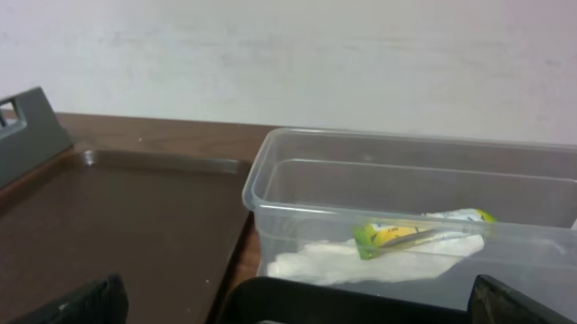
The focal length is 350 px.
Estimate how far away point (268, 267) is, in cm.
30.2
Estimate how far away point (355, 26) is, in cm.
52.5
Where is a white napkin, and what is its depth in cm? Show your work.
Pixel: (328, 264)
Edge pixels: (268, 265), (469, 256)
Span in the image = √((469 - 268)² + (265 - 256)²) = 201 px
Physical span ≈ 16.1 cm
Depth = focal length × physical span / span in the image = 350 × 16.1 / 201 = 28.0 cm
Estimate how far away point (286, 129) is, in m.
0.343
